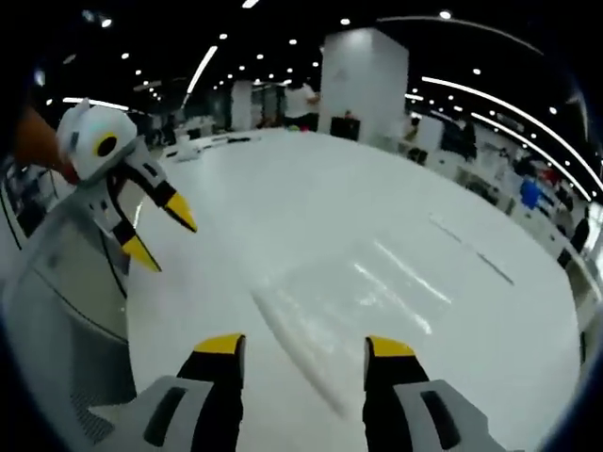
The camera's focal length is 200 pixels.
real distance point column 342, row 358 to point column 276, row 316: 69 millimeters
real distance point column 294, row 295 to point column 240, row 183: 194 millimeters
real distance point column 242, row 277 to point column 377, row 295: 139 millimeters
point column 242, row 277 z-depth: 187 millimeters
depth reading for point column 240, row 183: 288 millimeters
sensor-to-point column 377, row 295 distance: 194 millimeters
